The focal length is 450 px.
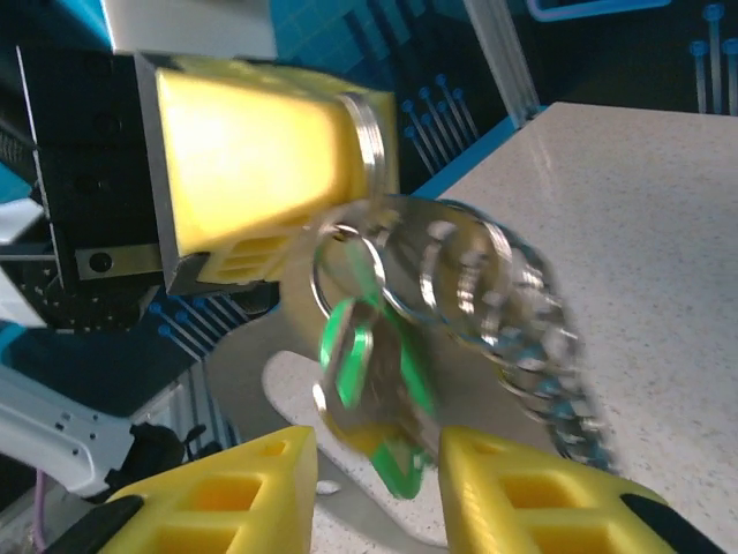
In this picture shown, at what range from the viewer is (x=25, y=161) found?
19.1cm

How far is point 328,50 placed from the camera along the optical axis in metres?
0.683

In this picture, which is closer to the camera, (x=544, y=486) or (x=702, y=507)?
(x=544, y=486)

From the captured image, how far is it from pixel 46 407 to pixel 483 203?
58.6cm

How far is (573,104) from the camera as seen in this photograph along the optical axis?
74.3cm

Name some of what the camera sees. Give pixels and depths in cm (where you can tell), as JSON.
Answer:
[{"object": "key", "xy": [352, 352], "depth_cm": 7.7}, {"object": "chain", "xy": [548, 369]}, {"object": "keyring", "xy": [375, 150]}]

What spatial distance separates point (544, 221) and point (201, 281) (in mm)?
552

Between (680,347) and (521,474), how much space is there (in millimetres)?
396

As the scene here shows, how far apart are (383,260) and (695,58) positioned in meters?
0.654

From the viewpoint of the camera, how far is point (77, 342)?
0.698 meters

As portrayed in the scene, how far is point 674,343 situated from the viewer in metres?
0.389

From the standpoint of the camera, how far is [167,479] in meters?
0.069

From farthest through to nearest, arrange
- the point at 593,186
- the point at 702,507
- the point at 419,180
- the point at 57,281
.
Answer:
the point at 419,180, the point at 593,186, the point at 702,507, the point at 57,281

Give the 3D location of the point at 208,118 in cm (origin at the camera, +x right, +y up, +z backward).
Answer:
(-2.8, 2.8, -7.8)

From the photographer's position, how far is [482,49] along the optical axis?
0.777 metres

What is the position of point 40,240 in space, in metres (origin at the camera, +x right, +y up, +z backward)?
(-0.175, 0.022, -0.237)

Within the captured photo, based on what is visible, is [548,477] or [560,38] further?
[560,38]

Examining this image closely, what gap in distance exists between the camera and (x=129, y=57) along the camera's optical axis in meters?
0.120
